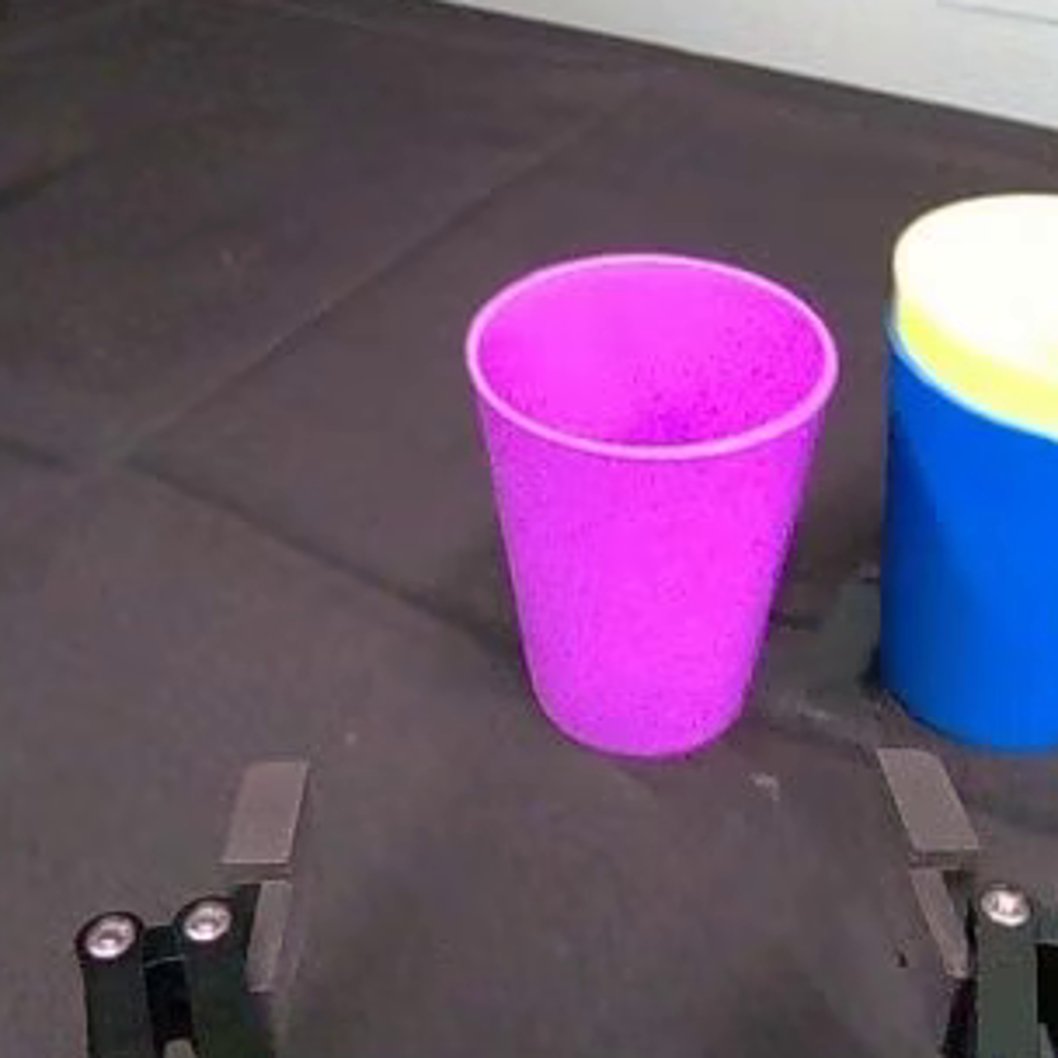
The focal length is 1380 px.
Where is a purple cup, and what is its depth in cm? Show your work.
Pixel: (649, 388)
Opposite edges: (549, 716), (680, 258)
Apparent size = √((680 − 549)² + (716 − 258)²) = 476 px
Actual size ≈ 9.3 cm
Depth = focal length × actual size ÷ apparent size = 1380 × 9.3 ÷ 476 = 27.0 cm
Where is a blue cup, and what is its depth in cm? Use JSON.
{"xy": [1035, 548], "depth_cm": 23.0}
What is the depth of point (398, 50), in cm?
59.3
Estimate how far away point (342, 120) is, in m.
0.532
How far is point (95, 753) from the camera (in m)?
0.269
